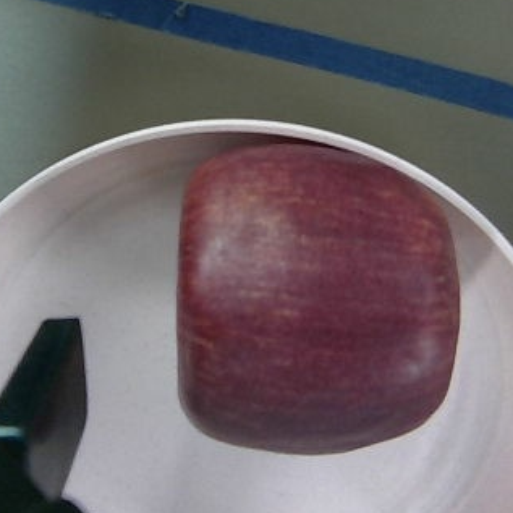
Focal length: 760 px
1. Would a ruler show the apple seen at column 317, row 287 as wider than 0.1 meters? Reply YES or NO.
NO
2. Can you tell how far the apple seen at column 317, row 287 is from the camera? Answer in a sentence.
The apple seen at column 317, row 287 appears at a camera distance of 159 millimeters.
